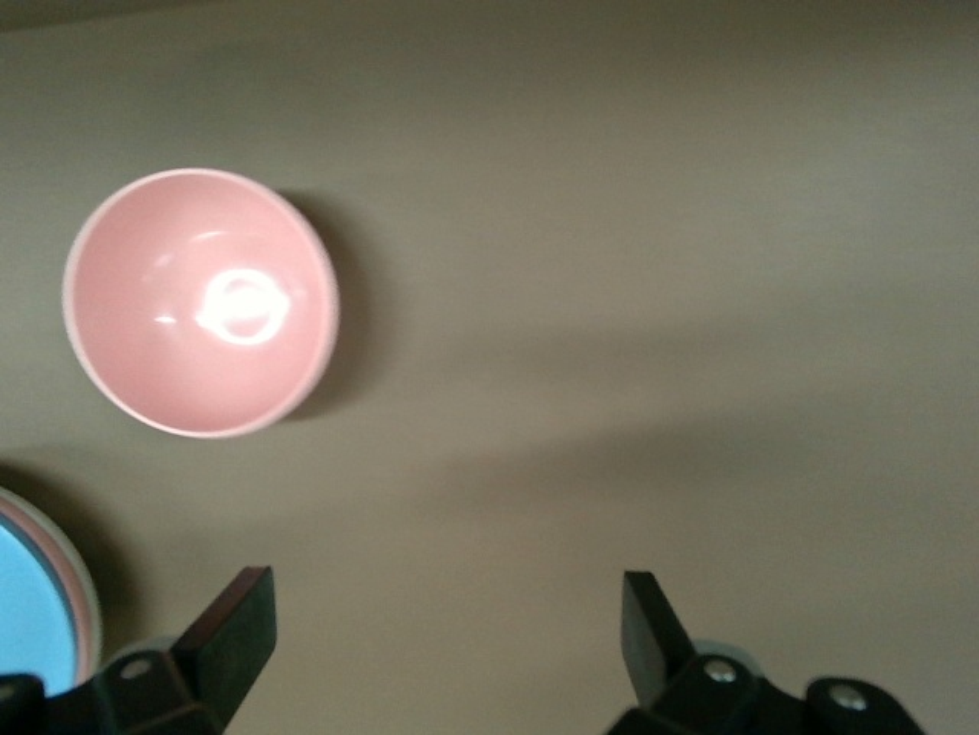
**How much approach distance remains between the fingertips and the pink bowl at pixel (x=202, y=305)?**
18.3 centimetres

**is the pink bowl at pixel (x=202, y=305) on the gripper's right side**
no

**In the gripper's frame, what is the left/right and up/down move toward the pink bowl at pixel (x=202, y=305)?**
left 15.3 centimetres; up 7.6 centimetres

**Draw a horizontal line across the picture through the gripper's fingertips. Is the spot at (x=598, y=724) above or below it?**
below

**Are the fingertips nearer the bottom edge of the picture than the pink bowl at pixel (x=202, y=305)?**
yes

